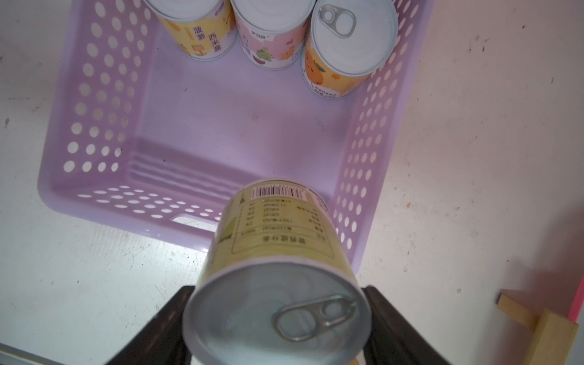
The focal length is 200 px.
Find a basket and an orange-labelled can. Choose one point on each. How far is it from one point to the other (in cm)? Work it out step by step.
Basket: pixel (95, 104), depth ≈ 17.4 cm
Orange-labelled can: pixel (344, 53), depth ≈ 17.9 cm
Gap in the image plane ≈ 21.9 cm
Depth gap = 17.9 − 17.4 = 0.5 cm
Distance = √(gap in the image plane² + depth gap²) = √(21.9² + 0.5²) = 21.9 cm
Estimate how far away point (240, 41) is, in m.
0.23
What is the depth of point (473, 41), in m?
0.24
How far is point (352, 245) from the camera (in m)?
0.18
